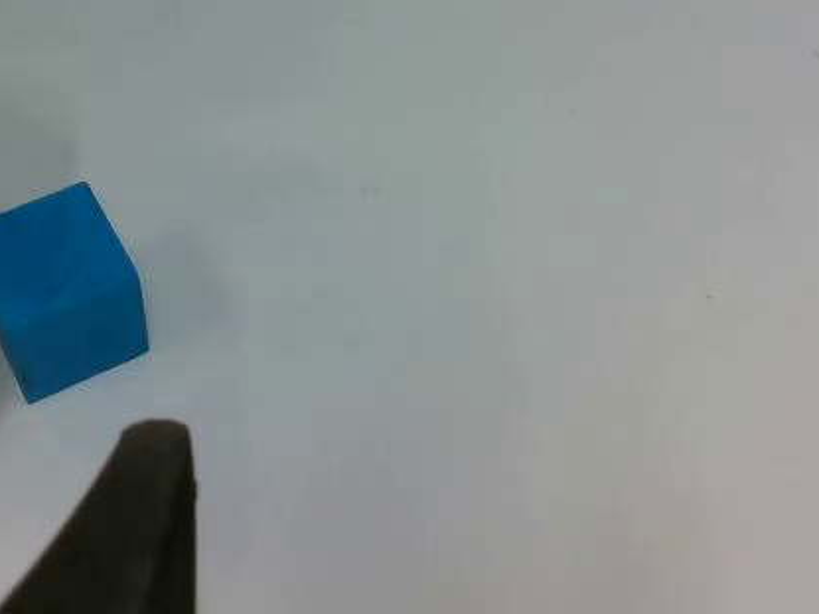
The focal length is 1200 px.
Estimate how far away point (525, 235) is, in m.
0.481
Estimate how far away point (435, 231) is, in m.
0.483
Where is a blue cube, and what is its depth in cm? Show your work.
Pixel: (58, 279)
Endpoints: (23, 206), (96, 372)
Size in the image = √((96 − 23)² + (372 − 206)²) = 181 px
True size ≈ 6.6 cm
Distance from the camera = focal length × true size / size in the image = 1200 × 6.6 / 181 = 43.8 cm
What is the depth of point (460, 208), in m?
0.490
